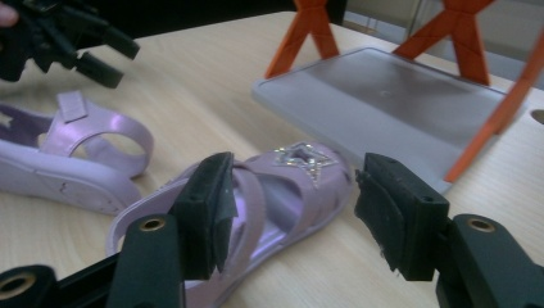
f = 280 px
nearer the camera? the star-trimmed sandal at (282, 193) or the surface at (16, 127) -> I'd say the star-trimmed sandal at (282, 193).
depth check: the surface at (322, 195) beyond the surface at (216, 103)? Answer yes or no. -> No
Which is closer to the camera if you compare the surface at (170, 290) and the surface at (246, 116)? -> The surface at (170, 290) sits closer.
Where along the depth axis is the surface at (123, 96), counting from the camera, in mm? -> Its depth is about 335 millimeters.
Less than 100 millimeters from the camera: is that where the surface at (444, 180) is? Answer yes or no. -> No
